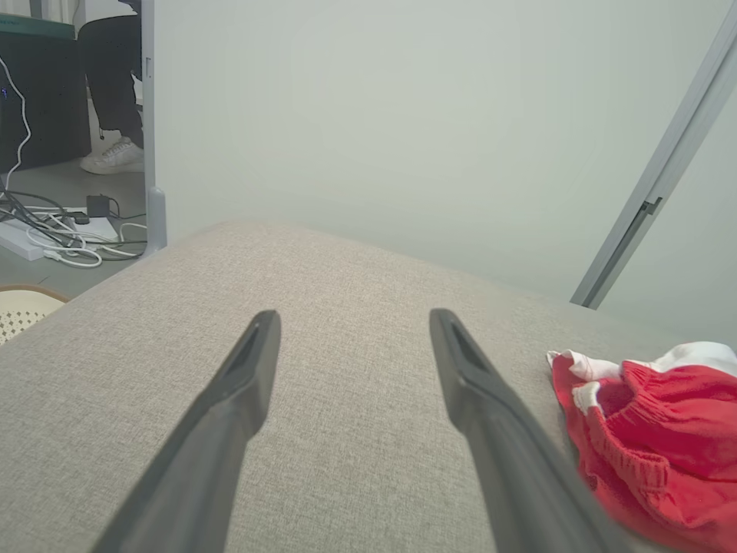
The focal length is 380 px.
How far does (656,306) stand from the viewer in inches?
29.86

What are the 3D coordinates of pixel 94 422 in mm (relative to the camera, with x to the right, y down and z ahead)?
(-154, 82, 201)

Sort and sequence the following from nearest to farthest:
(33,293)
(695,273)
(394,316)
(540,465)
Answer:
(540,465) → (394,316) → (33,293) → (695,273)

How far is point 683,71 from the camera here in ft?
1.98

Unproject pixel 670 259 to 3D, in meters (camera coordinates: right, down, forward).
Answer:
(0.585, -0.034, 0.719)

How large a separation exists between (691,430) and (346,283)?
0.29 meters

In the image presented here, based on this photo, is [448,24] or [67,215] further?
[67,215]

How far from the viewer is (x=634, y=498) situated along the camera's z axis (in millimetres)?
199

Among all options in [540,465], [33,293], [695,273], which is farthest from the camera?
[695,273]

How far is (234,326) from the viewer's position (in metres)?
0.29

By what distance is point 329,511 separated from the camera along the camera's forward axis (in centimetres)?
18.4

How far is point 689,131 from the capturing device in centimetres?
63.9

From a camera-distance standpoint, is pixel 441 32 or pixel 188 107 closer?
pixel 441 32

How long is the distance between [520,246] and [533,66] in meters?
0.31

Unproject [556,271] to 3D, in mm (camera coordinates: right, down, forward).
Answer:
(377, -10, 757)

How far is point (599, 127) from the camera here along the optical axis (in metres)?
0.65

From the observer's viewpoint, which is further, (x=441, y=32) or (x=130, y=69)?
(x=130, y=69)

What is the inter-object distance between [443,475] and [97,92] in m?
1.91

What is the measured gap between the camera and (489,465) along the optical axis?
0.217 ft

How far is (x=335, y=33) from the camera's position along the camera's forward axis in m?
0.65

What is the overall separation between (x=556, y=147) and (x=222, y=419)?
748 millimetres

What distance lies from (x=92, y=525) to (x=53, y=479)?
0.04 metres

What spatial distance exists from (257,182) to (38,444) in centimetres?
66.9
